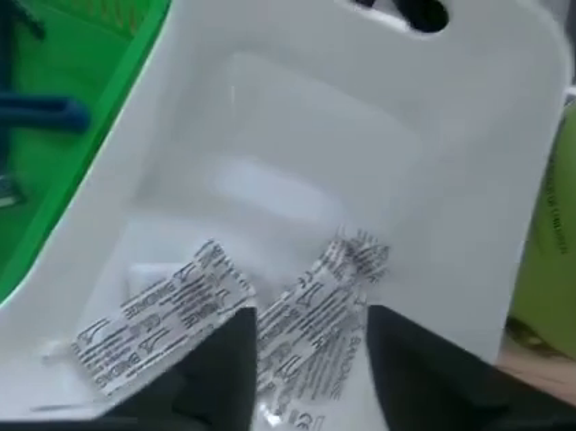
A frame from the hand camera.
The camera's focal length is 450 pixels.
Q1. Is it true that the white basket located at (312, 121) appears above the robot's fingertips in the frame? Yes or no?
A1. Yes.

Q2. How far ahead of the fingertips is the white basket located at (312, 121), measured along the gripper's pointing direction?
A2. 12.5 cm.

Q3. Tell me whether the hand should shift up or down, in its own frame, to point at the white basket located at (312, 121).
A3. Up.

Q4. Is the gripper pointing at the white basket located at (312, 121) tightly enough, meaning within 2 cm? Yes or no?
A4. No.

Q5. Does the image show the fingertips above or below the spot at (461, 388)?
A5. Above.

